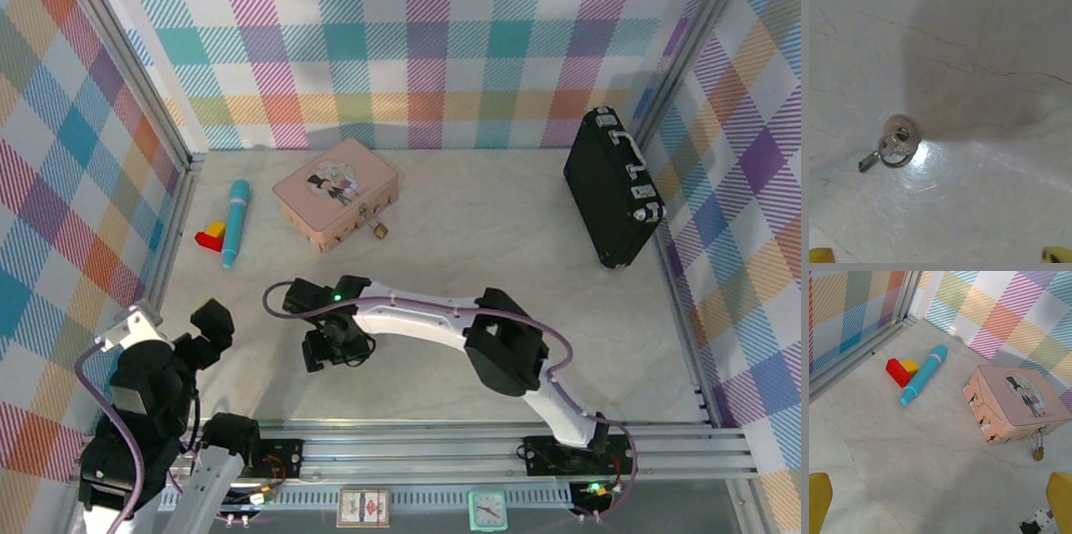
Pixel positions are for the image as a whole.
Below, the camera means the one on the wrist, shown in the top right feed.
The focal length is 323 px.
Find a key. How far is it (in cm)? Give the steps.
Location: (888, 148)
Edges: (879, 141), (910, 161)
Size in the image = √((910 - 879)² + (161 - 141)²) = 37 px
Real size ≈ 1.5 cm
Depth = focal length · real size / size in the image = 323 · 1.5 / 37 = 13.1 cm
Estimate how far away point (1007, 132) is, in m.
0.118
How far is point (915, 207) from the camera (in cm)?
14.2
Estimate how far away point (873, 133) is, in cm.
13.2
